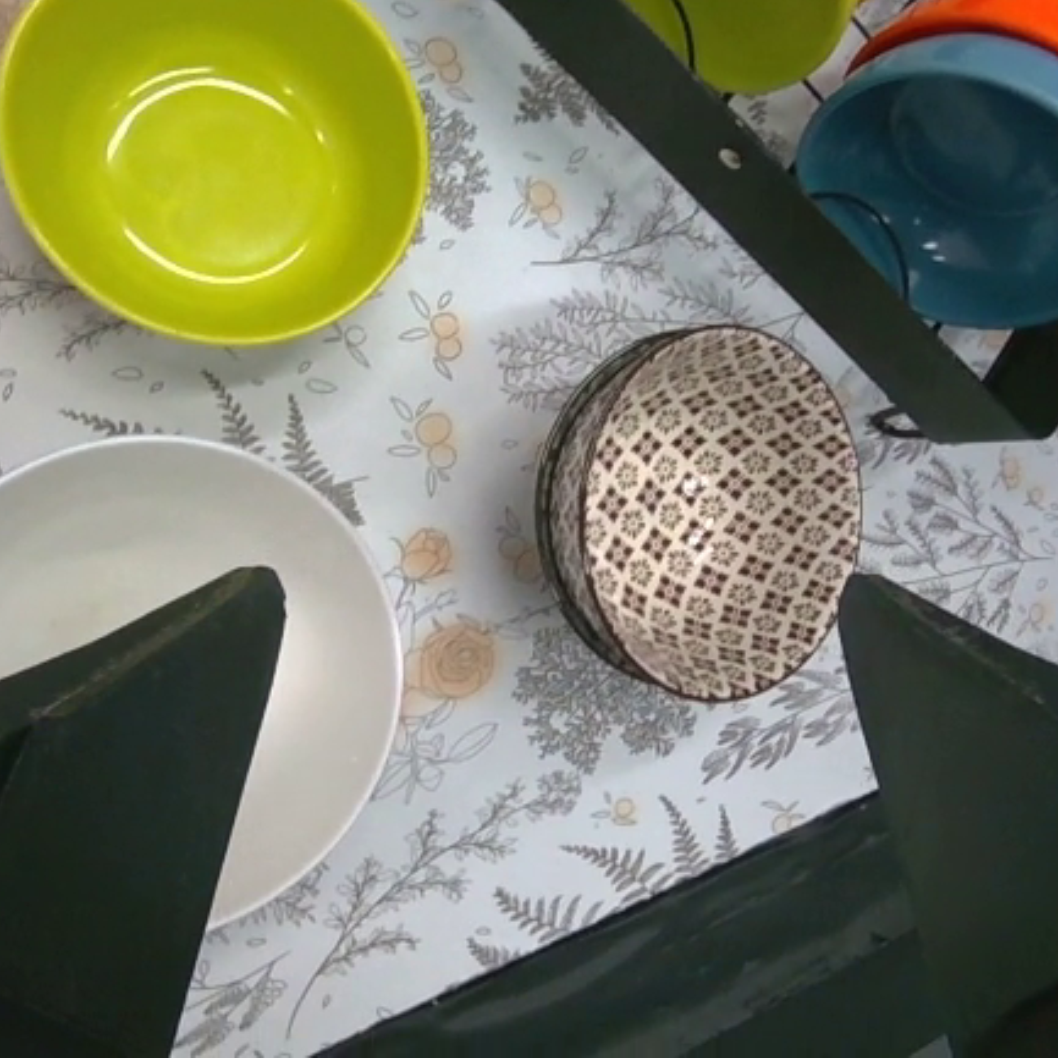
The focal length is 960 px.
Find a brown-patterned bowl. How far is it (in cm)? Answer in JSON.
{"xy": [719, 485], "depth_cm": 35.0}
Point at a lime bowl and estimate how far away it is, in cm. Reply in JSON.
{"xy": [213, 140], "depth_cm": 29.8}
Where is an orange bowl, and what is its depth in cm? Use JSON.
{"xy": [1051, 13], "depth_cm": 29.5}
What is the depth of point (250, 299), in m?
0.297
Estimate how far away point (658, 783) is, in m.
0.371
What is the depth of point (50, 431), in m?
0.292
